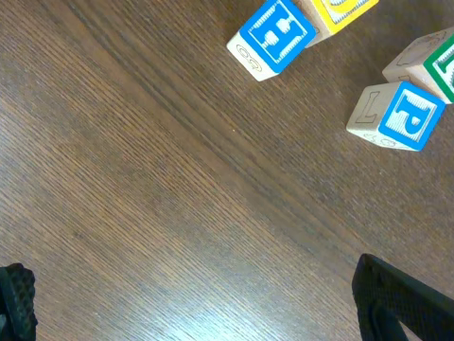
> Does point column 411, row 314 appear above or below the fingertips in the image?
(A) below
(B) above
A
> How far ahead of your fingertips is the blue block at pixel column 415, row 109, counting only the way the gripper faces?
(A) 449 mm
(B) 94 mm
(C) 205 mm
B
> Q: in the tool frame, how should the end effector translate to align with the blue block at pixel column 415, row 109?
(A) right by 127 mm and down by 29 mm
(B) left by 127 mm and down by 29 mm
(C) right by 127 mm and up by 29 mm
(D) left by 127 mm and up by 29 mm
C
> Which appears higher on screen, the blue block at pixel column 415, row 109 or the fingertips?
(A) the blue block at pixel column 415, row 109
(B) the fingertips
A
